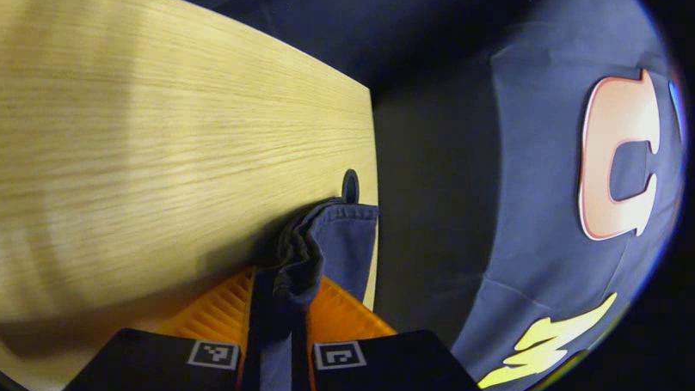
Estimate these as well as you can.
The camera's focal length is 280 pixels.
### Estimate the distance from the camera to the surface at (444, 174). Use millimeters. Answer in a sentence.
The z-distance from the camera to the surface at (444, 174) is 356 mm.

### distance from the surface at (195, 325) to the surface at (180, 285)? Use millimeters. Answer in a sentence.
The distance of the surface at (195, 325) from the surface at (180, 285) is about 28 mm.

### In this picture, how far from the camera is the surface at (255, 19)? Use millimeters. Answer in a sentence.
Seen from the camera, the surface at (255, 19) lies at a depth of 364 mm.

### If you measured straight from the surface at (269, 30) to the surface at (255, 19) with a ruler, what would you get? Use millimeters. Answer in a sentence.
In the real scene, the surface at (269, 30) and the surface at (255, 19) are separated by 37 mm, point to point.

### Compare the depth of the surface at (269, 30) and the surface at (297, 166); which is closer to the camera? Answer in a sentence.
For the surface at (269, 30) versus the surface at (297, 166), closer to the camera is the surface at (297, 166).

### Need the farther of the surface at (259, 142) and the surface at (180, 285) from the camera. Answer in a sentence.
Between the surface at (259, 142) and the surface at (180, 285), the greater distance from the camera belongs to the surface at (259, 142).

### distance camera the surface at (195, 325)
Use millimeters. Answer in a sentence.
Seen from the camera, the surface at (195, 325) lies at a depth of 82 mm.

